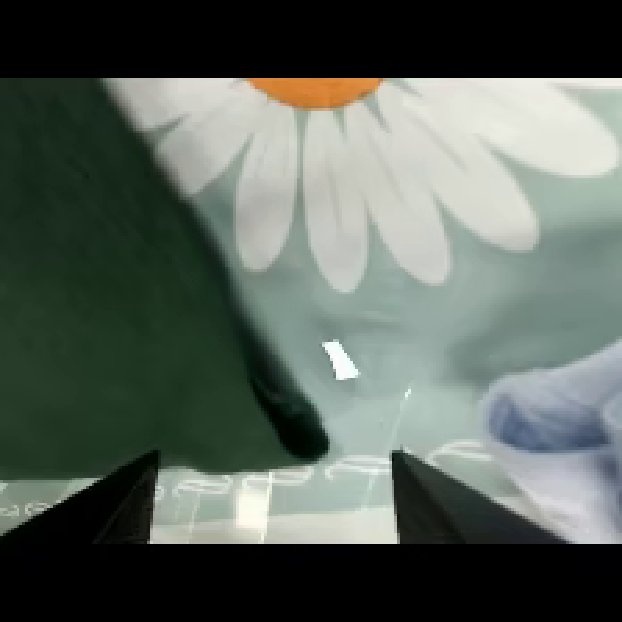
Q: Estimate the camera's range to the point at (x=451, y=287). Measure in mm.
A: 137 mm
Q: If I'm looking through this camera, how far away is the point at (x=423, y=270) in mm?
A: 137 mm
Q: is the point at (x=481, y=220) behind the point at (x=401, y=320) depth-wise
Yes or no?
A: no
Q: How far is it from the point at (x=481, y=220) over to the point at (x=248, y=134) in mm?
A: 51 mm
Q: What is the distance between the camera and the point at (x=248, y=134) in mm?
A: 133 mm
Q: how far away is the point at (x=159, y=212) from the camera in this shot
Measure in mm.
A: 155 mm
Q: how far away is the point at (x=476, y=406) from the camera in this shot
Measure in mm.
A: 154 mm
